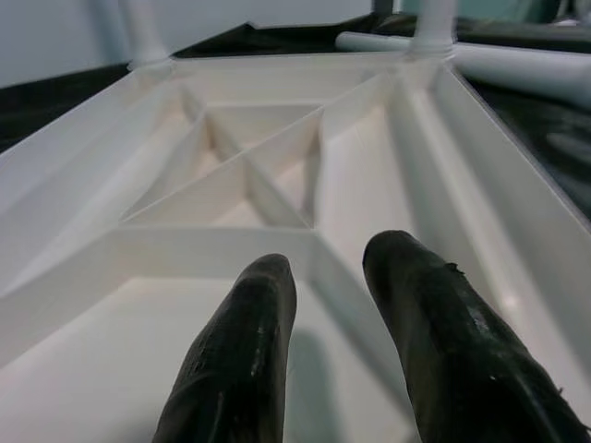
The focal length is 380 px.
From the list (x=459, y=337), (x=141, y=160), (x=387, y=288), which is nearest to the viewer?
(x=459, y=337)

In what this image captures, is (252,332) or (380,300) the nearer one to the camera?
(252,332)

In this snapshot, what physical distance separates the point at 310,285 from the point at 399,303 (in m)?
0.088

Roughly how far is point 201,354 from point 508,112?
0.382m

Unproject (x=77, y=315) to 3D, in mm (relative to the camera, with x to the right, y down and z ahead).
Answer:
(-100, 41, 167)

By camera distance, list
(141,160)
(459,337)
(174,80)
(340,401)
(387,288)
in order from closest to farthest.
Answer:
(459,337) → (387,288) → (340,401) → (141,160) → (174,80)

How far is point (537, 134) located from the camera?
31.6cm

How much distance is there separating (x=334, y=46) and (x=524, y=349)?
1.889ft

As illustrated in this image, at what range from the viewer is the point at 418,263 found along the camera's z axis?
0.259 feet

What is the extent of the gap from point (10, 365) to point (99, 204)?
0.104 meters

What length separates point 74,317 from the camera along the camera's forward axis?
6.55 inches

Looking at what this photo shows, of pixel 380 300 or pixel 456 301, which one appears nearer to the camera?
pixel 456 301

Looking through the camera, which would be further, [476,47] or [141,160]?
[476,47]

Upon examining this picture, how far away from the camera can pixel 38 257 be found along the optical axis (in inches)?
7.60

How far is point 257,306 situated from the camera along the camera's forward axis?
7.0cm

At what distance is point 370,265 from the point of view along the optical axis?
97 mm

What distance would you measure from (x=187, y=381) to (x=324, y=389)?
3.30 inches

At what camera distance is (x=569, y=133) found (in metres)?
0.318

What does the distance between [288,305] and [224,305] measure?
1.6 cm

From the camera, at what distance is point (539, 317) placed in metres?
0.130

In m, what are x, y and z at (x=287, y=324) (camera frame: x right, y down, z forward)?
(-0.002, 0.021, 0.079)

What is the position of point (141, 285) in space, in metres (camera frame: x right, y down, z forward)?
(-0.074, 0.030, 0.177)

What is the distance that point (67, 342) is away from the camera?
0.510 ft
